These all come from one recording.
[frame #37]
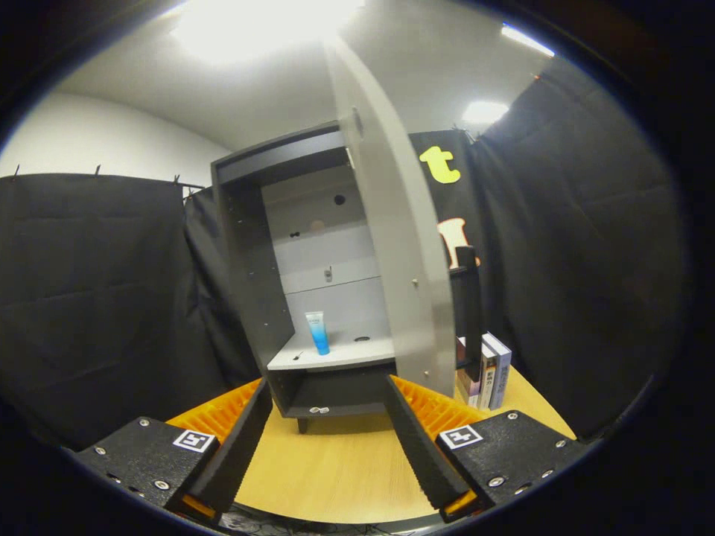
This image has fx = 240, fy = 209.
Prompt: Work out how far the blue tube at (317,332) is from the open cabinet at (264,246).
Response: ~37.1 centimetres

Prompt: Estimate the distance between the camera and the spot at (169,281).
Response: The camera is 96.0 centimetres from the spot at (169,281).

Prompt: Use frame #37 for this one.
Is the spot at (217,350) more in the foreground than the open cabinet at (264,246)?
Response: No.

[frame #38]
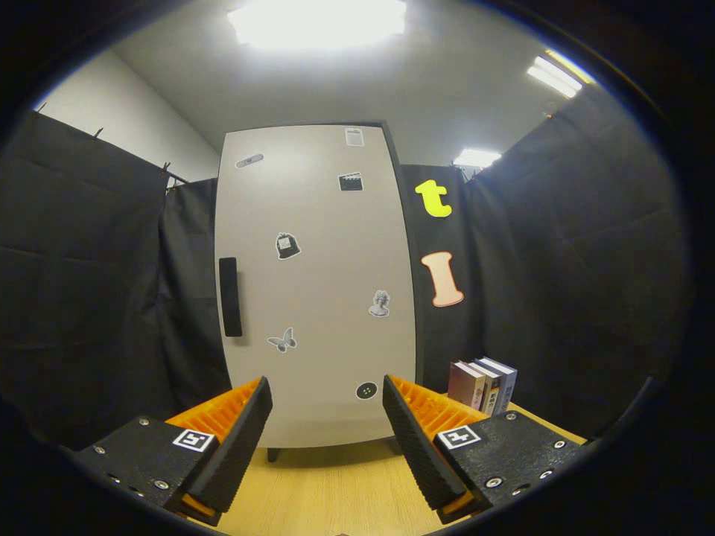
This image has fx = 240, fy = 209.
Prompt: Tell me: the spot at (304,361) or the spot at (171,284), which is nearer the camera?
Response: The spot at (304,361) is the nearer one.

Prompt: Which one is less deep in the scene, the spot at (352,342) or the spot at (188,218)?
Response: It's the spot at (352,342).

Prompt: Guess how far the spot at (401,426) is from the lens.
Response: The camera is 9.8 centimetres from the spot at (401,426).

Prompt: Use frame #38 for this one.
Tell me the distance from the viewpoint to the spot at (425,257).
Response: Approximately 106.5 centimetres.

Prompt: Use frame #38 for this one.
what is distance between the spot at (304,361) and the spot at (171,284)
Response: Just about 95.5 centimetres.

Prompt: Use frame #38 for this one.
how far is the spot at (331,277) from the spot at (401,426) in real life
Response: Around 27.4 centimetres.

